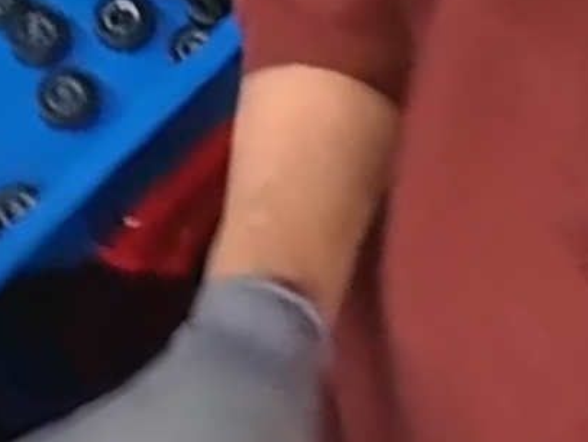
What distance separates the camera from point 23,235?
583 mm

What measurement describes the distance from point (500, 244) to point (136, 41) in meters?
0.463

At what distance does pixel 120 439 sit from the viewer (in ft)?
1.040

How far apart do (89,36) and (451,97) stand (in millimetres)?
474

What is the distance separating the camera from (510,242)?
320 millimetres

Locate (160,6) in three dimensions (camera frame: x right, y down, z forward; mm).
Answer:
(-86, -137, 736)

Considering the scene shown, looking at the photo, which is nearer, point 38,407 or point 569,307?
point 569,307

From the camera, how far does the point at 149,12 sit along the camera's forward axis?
738 mm

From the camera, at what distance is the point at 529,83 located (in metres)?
0.286

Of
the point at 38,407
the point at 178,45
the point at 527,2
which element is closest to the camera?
the point at 527,2

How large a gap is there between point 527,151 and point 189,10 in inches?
18.42

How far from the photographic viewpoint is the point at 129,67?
2.398ft

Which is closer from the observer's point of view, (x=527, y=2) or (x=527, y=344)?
(x=527, y=2)

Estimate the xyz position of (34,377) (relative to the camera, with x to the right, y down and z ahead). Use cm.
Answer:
(-23.7, 14.3, 101.9)

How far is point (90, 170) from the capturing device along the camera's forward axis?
23.42 inches

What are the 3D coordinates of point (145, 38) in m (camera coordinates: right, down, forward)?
(-0.096, -0.117, 0.740)

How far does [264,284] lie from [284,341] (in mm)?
22

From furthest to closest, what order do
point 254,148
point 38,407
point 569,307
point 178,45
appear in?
point 38,407 → point 178,45 → point 254,148 → point 569,307

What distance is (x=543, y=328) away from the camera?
32.5cm

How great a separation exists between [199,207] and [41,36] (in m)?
0.147

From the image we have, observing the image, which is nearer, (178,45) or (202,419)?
(202,419)

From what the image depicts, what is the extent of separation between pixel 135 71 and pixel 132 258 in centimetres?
11.9

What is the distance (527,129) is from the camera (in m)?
0.294
